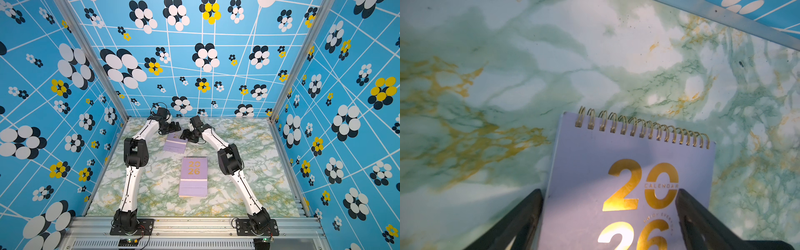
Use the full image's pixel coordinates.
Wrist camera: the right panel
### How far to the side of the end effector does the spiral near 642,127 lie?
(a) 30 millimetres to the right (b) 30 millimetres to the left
a

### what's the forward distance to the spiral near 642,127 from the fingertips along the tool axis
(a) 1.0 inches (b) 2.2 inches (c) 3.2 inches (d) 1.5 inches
d

